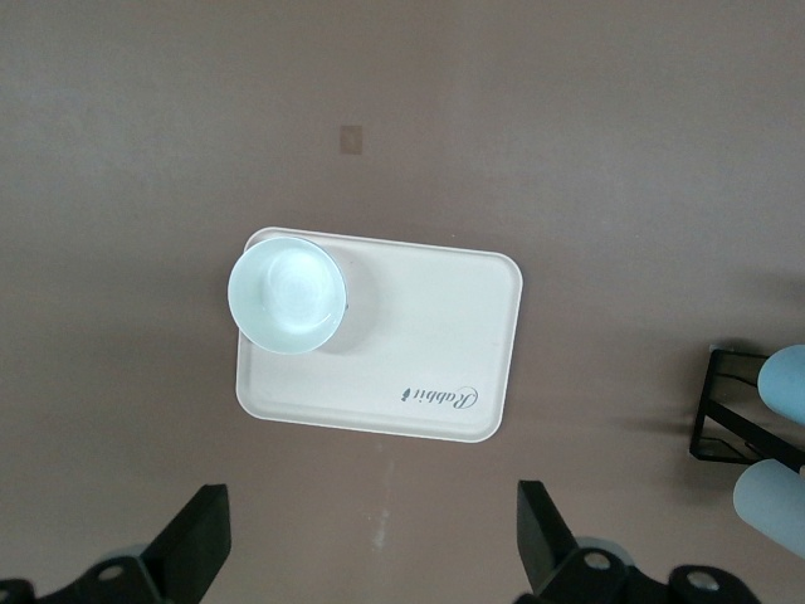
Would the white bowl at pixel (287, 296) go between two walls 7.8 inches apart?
yep
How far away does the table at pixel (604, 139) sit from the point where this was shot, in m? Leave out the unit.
0.512
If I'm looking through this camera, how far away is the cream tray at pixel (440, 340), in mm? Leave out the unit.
549
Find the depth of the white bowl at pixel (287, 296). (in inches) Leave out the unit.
20.6
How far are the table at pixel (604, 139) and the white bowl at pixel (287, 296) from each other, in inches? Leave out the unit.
14.8
